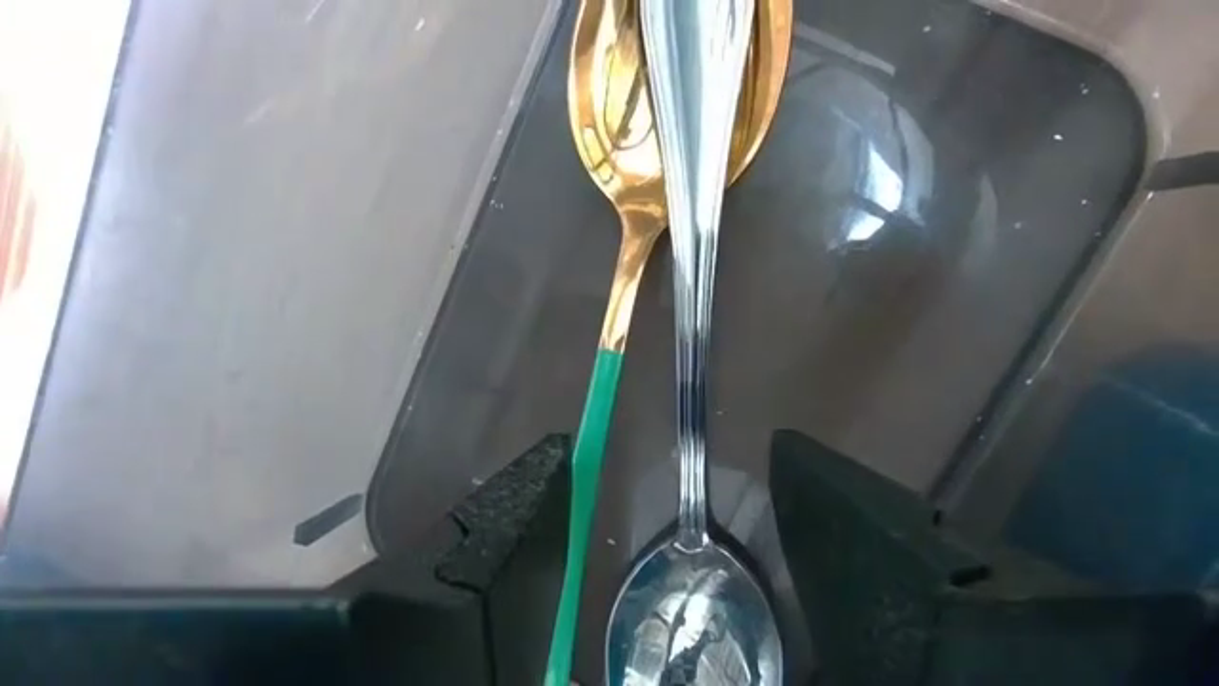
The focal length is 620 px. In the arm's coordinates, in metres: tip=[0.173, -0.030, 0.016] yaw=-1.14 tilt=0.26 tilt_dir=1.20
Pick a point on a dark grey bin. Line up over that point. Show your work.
Dark grey bin: at (343, 326)
Where the gripper would land: (684, 412)
Error right in the image ~ -0.088 m
Error up in the image ~ 0.016 m
Image right, in the arm's axes = (cos(yaw), sin(yaw)) = (cos(-1.14), sin(-1.14)) = (0.418, -0.909)
Image up, in the arm's axes = (-sin(yaw), cos(yaw)) = (0.909, 0.418)
Move = error right * image right + error up * image up = -0.088 * (0.418, -0.909) + 0.016 * (0.909, 0.418) = (-0.022, 0.087) m
New position = tip + move = (0.173, -0.030) + (-0.022, 0.087) = (0.151, 0.057) m
Distance to move = sqrt((-0.022)**2 + 0.087**2) = 0.090 m
Lined up before moving (within 0.02 m)? 0.090 >= 0.02, so no
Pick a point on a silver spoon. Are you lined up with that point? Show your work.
Silver spoon: at (688, 382)
Where the gripper would land: (684, 412)
Error right in the image ~ 0.000 m
Error up in the image ~ 0.008 m
Image right, in the arm's axes = (cos(yaw), sin(yaw)) = (cos(-1.14), sin(-1.14)) = (0.418, -0.909)
Image up, in the arm's axes = (-sin(yaw), cos(yaw)) = (0.909, 0.418)
Move = error right * image right + error up * image up = 0.000 * (0.418, -0.909) + 0.008 * (0.909, 0.418) = (0.007, 0.003) m
New position = tip + move = (0.173, -0.030) + (0.007, 0.003) = (0.180, -0.027) m
Distance to move = sqrt(0.007**2 + 0.003**2) = 0.008 m
Lined up (within 0.02 m)? 0.008 < 0.02, so yes
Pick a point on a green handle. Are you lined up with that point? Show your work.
Green handle: at (593, 423)
Where the gripper would land: (684, 412)
Error right in the image ~ -0.022 m
Error up in the image ~ -0.004 m
Image right, in the arm's axes = (cos(yaw), sin(yaw)) = (cos(-1.14), sin(-1.14)) = (0.418, -0.909)
Image up, in the arm's axes = (-sin(yaw), cos(yaw)) = (0.909, 0.418)
Move = error right * image right + error up * image up = -0.022 * (0.418, -0.909) + (-0.004) * (0.909, 0.418) = (-0.013, 0.018) m
New position = tip + move = (0.173, -0.030) + (-0.013, 0.018) = (0.160, -0.012) m
Distance to move = sqrt((-0.013)**2 + 0.018**2) = 0.022 m
Lined up (within 0.02 m)? 0.022 >= 0.02, so no
